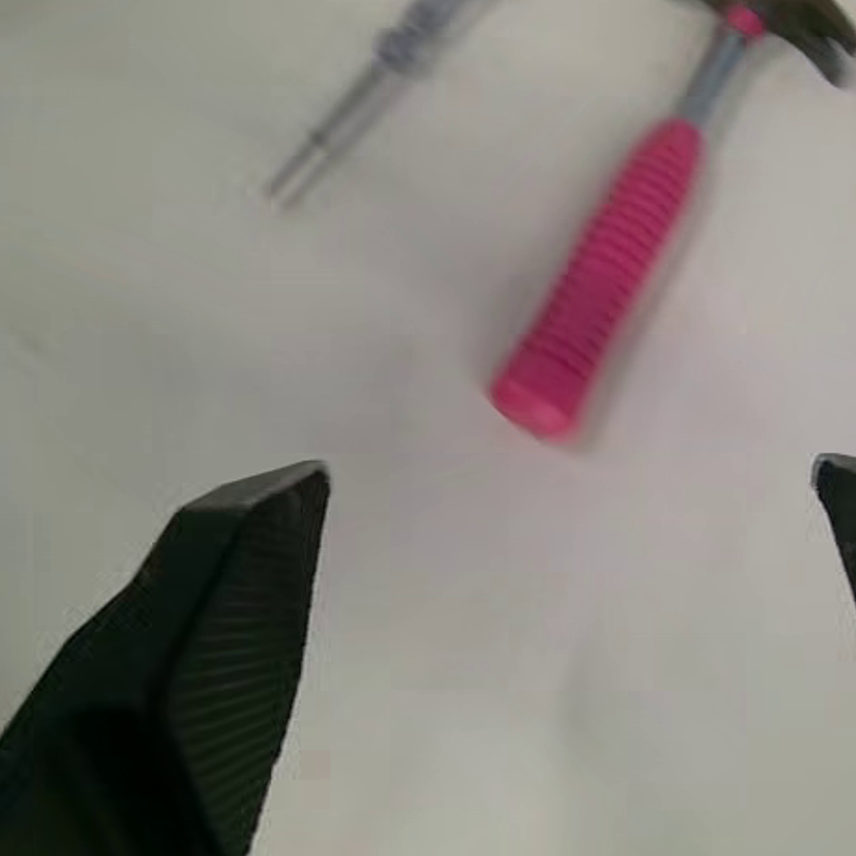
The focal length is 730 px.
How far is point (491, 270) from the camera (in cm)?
20.1
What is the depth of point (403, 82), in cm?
22.1
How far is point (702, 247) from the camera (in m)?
0.206
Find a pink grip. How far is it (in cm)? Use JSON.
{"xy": [543, 385], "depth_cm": 17.5}
